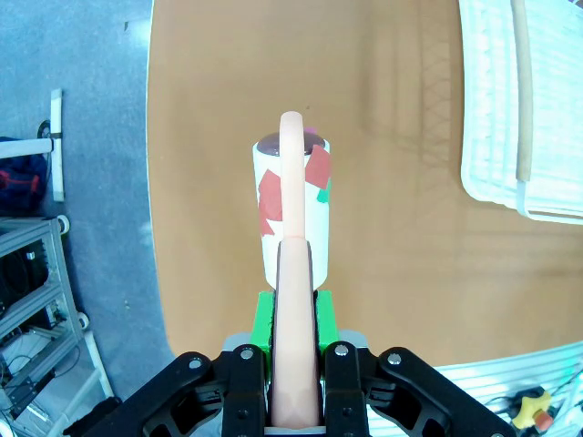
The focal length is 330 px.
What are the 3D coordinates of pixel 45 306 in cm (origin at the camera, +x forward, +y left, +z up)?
(108.6, 103.7, -34.9)

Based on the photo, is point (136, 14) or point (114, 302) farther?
point (114, 302)

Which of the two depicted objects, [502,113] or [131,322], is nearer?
[502,113]

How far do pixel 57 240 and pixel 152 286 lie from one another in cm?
46.5

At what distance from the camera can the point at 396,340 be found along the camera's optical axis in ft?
1.340

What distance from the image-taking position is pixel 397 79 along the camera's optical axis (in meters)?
0.335

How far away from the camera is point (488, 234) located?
371 millimetres

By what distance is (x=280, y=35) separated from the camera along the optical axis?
1.079 ft

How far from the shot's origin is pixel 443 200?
1.195 ft

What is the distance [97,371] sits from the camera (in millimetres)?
1325

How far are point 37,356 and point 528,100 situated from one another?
5.463ft

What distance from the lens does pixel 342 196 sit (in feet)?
1.209

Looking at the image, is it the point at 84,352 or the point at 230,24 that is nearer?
the point at 230,24

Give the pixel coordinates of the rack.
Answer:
(519, 109)

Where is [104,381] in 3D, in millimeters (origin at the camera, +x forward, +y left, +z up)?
(1369, 959, -809)

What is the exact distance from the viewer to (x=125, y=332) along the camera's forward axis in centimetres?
130.6

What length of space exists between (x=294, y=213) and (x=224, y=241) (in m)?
0.253

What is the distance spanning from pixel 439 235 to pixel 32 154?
4.748 ft

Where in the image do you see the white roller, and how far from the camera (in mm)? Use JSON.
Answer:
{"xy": [293, 205], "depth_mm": 146}
